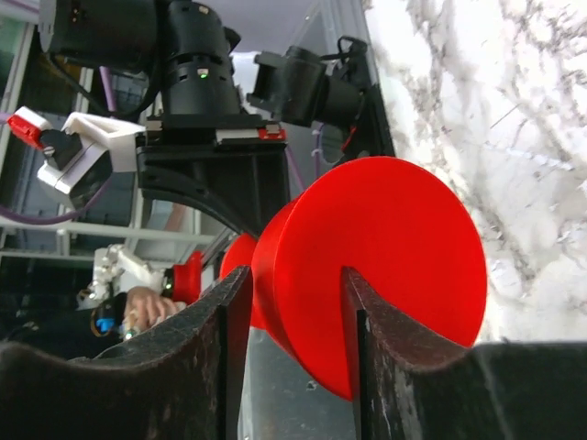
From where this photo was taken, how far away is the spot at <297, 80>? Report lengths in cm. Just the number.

46.2

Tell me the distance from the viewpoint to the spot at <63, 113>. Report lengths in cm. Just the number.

223.0

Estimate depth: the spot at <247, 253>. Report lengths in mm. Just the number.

283

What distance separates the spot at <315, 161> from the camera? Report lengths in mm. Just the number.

640

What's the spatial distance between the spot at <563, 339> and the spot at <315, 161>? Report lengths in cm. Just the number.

43.4

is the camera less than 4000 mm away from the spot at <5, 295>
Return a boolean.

True

